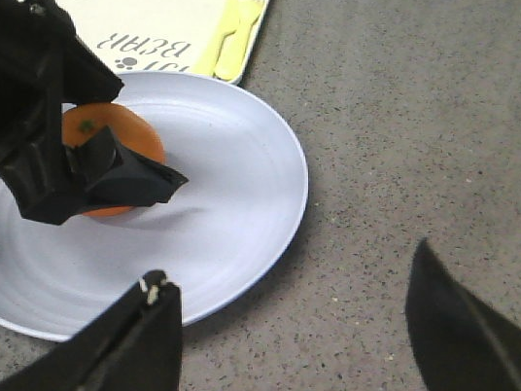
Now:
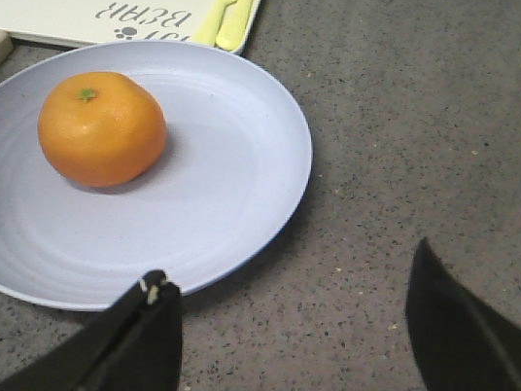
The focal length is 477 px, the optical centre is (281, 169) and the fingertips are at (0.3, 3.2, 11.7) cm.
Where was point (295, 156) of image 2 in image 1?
[291, 184]
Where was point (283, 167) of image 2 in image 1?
[280, 196]
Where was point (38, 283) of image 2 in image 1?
[36, 315]
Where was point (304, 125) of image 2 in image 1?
[301, 154]
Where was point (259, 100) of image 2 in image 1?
[256, 129]
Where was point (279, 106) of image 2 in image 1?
[276, 135]
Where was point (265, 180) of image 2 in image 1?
[263, 208]
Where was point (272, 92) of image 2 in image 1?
[269, 121]
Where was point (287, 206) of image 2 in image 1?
[284, 235]
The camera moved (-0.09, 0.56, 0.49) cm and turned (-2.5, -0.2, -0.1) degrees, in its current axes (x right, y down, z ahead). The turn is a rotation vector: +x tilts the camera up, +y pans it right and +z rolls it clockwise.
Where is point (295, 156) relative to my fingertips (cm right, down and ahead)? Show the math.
In image 1: (291, 184)
Lens distortion: small
Without the rotation = (291, 184) rotated by (2.5, 0.2, 0.1) degrees = (293, 163)
Parallax in y = 163 - 156 = 7 px, too small to triangulate
Depth by eye ≈ 31.7 cm
Right of the camera = (x - centre x) * depth / focal length = (295 - 281) * 31.7 / 477 = 0.9 cm
Down from the camera = (y - centre y) * depth / focal length = (156 - 169) * 31.7 / 477 = -0.9 cm
Offset = (right, down, depth) - fingertips = (0.9, -0.9, 31.7) - (0.3, 3.2, 11.7) = (0.6, -4.1, 20.0) cm
Would the fingertips close on that exact spot? no
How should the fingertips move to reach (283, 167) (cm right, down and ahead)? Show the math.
In image 1: (280, 196)
Lens distortion: small
Without the rotation = (280, 196) rotated by (2.5, 0.2, 0.1) degrees = (282, 175)
Parallax in y = 175 - 167 = 8 px, too small to triangulate
Depth by eye ≈ 31.7 cm
Right of the camera = (x - centre x) * depth / focal length = (283 - 281) * 31.7 / 477 = 0.1 cm
Down from the camera = (y - centre y) * depth / focal length = (167 - 169) * 31.7 / 477 = -0.1 cm
Offset = (right, down, depth) - fingertips = (0.1, -0.1, 31.7) - (0.3, 3.2, 11.7) = (-0.2, -3.3, 20.0) cm
Would the fingertips close on that exact spot? no
